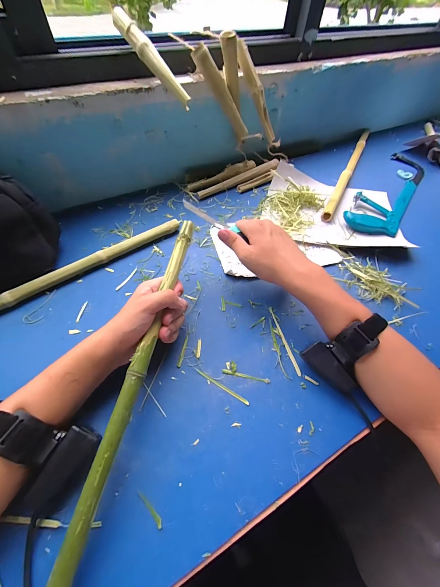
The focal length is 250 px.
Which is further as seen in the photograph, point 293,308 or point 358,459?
point 358,459

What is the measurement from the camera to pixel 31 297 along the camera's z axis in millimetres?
388

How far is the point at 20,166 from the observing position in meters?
0.419

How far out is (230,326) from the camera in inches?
15.04

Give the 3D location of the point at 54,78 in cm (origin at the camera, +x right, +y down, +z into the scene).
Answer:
(-28.9, -37.5, 43.3)

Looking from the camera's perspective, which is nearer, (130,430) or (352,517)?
(130,430)

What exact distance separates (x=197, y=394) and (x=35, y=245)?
1.099 ft

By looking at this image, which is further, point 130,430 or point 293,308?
point 293,308

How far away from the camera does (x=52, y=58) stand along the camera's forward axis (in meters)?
0.420

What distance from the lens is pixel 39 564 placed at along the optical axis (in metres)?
0.227

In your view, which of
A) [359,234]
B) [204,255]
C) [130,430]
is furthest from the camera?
[359,234]

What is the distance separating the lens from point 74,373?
26.6 centimetres

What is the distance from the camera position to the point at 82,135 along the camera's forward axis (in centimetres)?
44.6

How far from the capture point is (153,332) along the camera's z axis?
0.304 metres

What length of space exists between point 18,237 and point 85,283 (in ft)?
0.358

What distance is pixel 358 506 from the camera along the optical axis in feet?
2.631

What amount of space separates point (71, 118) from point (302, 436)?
59.4 cm

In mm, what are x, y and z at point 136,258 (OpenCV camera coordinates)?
(-152, -63, 451)

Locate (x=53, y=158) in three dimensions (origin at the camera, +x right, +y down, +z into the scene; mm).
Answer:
(-294, -239, 438)

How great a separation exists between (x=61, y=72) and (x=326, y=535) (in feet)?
3.247

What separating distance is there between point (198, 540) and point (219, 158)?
2.359 feet

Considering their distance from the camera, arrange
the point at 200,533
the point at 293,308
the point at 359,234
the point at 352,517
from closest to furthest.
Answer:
1. the point at 200,533
2. the point at 293,308
3. the point at 359,234
4. the point at 352,517

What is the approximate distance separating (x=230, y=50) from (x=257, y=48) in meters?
0.221
